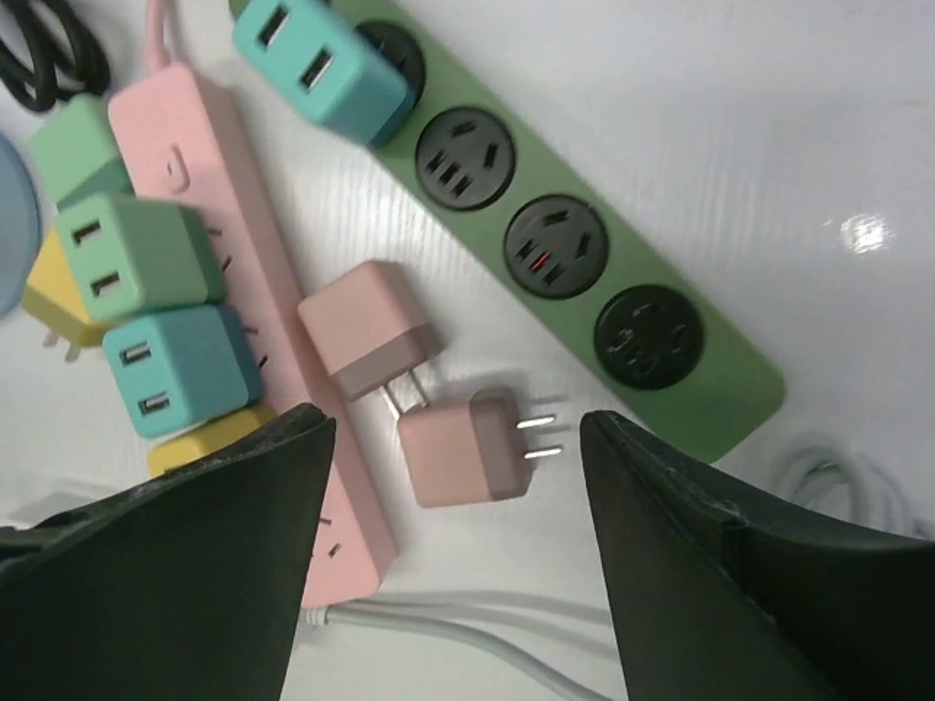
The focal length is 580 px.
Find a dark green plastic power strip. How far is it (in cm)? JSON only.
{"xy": [735, 387], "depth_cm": 19.4}
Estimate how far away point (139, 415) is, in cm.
19.2
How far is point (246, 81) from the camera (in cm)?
24.4
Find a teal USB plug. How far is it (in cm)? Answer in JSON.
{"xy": [183, 368], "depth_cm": 19.1}
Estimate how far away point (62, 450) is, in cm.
29.5
